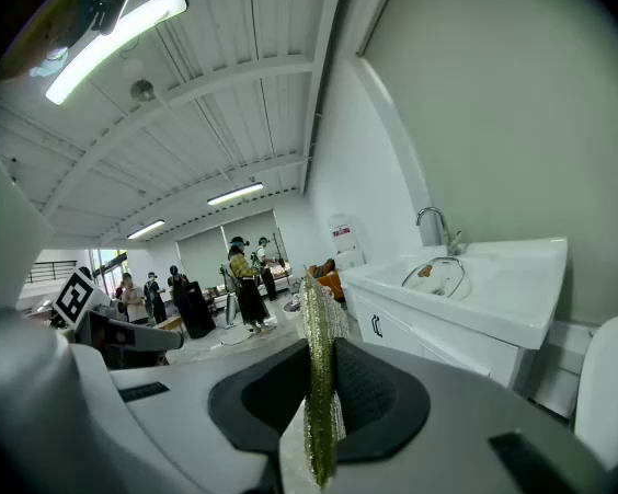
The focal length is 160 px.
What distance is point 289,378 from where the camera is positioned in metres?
0.075

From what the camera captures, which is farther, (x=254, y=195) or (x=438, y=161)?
(x=254, y=195)

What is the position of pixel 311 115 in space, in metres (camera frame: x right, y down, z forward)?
(0.007, -1.775, 1.940)

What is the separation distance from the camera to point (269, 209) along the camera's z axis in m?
4.435

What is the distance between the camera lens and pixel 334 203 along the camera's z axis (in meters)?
2.515

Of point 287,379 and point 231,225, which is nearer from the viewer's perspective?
point 287,379

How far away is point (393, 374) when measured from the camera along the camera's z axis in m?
0.055

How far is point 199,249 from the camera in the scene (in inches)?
169.28

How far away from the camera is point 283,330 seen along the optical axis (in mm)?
2240

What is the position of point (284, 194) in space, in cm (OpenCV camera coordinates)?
(-68.3, -144.4, 447.8)

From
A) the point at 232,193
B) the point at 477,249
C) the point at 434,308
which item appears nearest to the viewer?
the point at 434,308

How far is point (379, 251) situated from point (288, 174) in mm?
3121

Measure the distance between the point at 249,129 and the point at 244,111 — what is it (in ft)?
1.204

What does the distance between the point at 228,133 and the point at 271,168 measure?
108.8 cm

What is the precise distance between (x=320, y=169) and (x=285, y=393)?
306.4 centimetres

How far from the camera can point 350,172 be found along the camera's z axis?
1.707 m

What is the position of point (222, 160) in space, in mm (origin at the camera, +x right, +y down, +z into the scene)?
(-1527, -1533, 2636)

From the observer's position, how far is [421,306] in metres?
0.382

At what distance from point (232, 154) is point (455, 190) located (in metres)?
3.107

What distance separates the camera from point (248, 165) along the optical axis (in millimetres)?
3023

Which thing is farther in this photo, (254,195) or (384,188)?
(254,195)

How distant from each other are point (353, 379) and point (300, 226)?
444.5cm

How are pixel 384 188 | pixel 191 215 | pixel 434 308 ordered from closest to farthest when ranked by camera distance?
pixel 434 308, pixel 384 188, pixel 191 215
